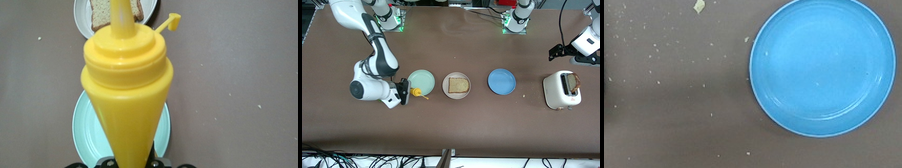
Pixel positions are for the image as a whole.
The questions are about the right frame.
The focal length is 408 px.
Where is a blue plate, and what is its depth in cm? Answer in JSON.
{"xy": [824, 65], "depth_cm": 56.8}
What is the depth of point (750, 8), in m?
0.566
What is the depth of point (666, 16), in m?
0.569
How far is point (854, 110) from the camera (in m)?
0.571
